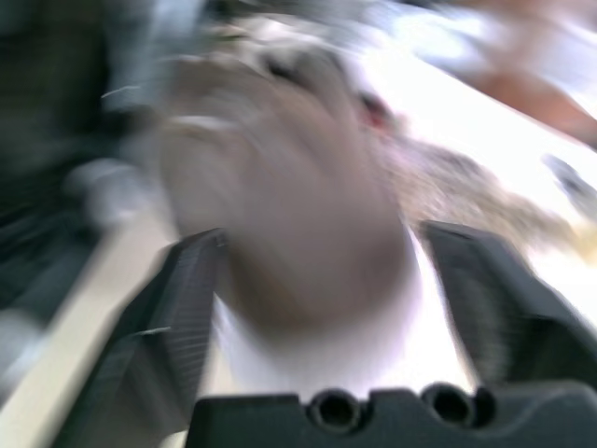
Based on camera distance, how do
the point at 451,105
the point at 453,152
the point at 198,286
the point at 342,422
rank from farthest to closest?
the point at 451,105 → the point at 453,152 → the point at 198,286 → the point at 342,422

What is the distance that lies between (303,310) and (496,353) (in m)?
0.047

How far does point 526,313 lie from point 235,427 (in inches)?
2.12

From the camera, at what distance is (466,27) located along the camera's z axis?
2.691 ft

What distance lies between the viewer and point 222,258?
0.096m

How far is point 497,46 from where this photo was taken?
2.700 ft

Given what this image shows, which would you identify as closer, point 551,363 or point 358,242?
point 551,363

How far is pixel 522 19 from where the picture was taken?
2.589 ft

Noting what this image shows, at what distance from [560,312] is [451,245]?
0.027 meters

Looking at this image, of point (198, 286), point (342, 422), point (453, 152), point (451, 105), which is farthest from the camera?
point (451, 105)

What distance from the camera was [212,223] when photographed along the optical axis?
0.106 metres

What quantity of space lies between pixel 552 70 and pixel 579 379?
100.0 cm

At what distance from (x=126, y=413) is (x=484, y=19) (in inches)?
39.45

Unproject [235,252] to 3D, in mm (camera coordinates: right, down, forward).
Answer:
(-17, 8, 101)

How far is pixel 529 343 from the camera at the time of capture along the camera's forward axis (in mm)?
67

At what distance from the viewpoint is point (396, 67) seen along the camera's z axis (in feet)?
2.260

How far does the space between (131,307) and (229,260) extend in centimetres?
3.5

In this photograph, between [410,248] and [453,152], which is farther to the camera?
[453,152]

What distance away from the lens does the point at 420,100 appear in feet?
2.163

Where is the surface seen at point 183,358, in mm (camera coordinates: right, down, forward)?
(-21, 25, 68)

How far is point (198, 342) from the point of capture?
7.4 centimetres

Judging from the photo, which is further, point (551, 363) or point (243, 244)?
point (243, 244)

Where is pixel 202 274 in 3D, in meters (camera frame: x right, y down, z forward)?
(-0.021, 0.011, 0.083)
